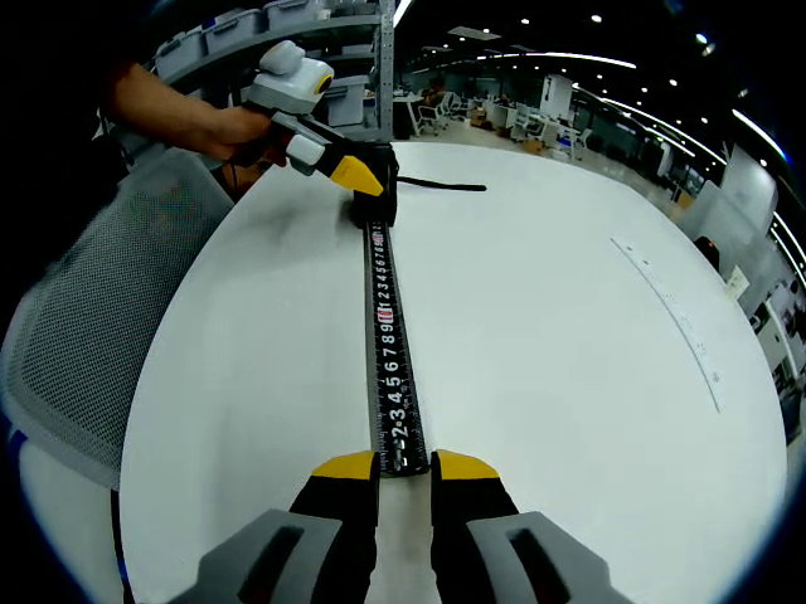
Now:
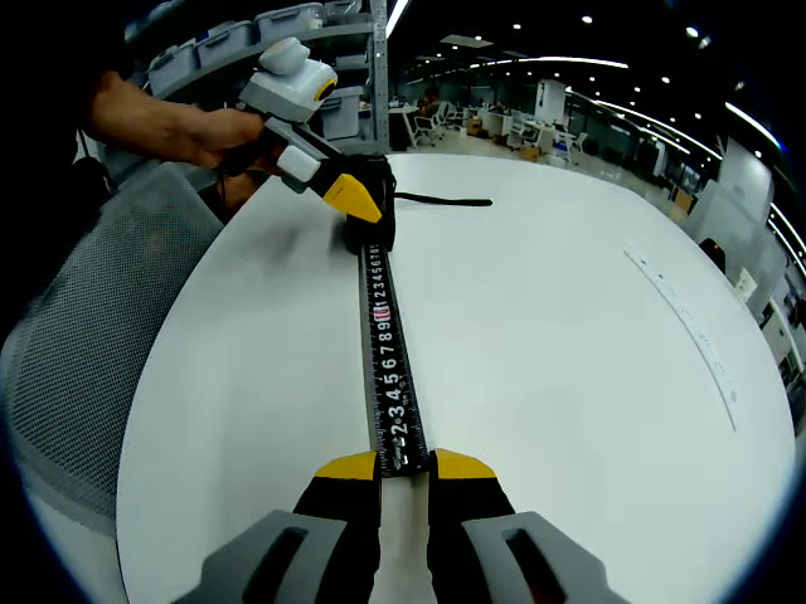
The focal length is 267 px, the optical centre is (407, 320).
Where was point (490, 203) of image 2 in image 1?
[485, 189]
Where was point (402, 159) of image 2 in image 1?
[405, 147]
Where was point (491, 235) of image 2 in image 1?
[488, 220]
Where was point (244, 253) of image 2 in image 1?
[254, 230]
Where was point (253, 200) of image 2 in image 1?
[262, 180]
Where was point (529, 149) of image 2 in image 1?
[533, 142]
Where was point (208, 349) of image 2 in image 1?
[220, 314]
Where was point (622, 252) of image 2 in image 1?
[614, 242]
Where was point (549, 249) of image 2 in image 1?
[542, 235]
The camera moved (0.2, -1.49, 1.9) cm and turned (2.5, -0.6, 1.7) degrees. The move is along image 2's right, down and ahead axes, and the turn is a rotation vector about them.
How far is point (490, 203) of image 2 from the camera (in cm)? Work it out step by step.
Match in image 1: (485, 189)
Lens distortion: too large to triangulate
Depth ≈ 33.1 cm
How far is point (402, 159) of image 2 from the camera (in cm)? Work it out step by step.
Match in image 1: (405, 147)
Lens distortion: too large to triangulate
Depth ≈ 50.5 cm
